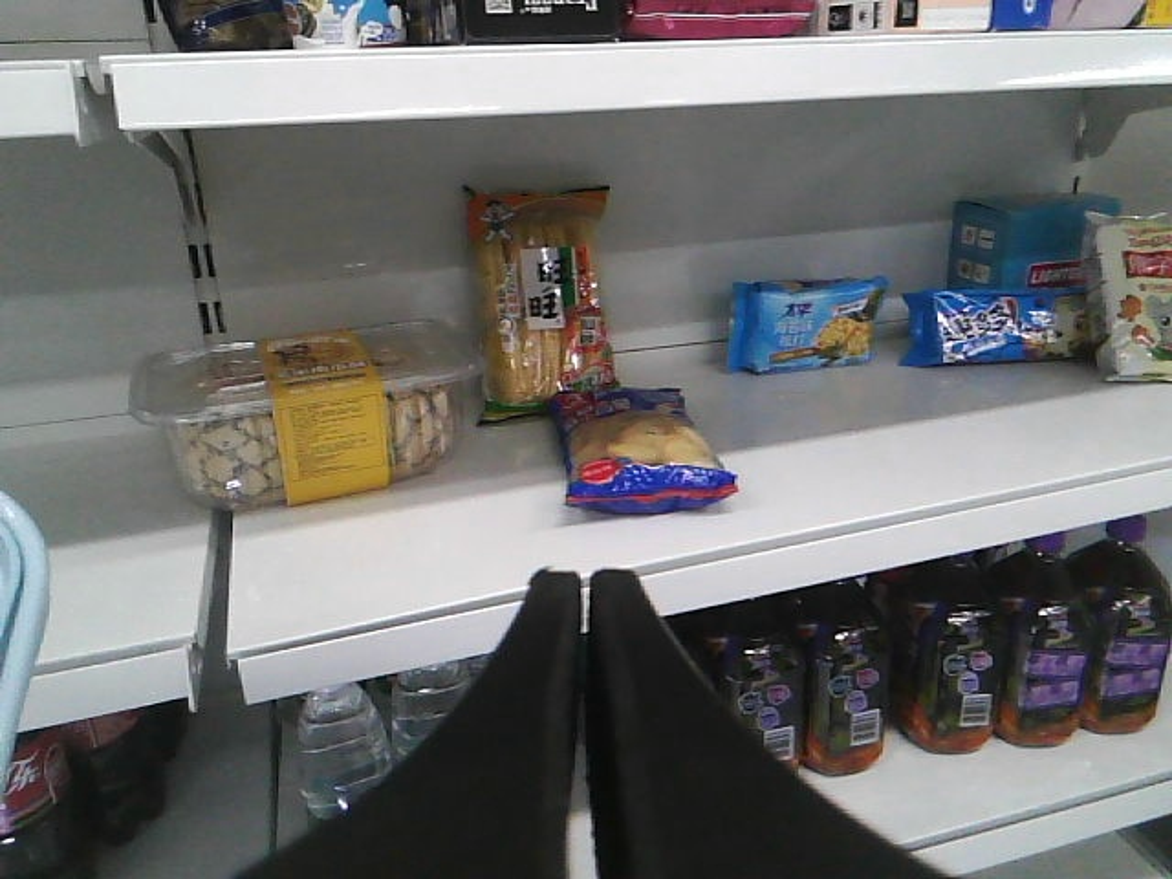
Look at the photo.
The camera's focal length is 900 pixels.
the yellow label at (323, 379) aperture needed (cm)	7.4
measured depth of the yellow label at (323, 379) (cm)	62.9
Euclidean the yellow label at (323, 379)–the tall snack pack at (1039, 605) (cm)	64.8
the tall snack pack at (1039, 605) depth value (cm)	81.6
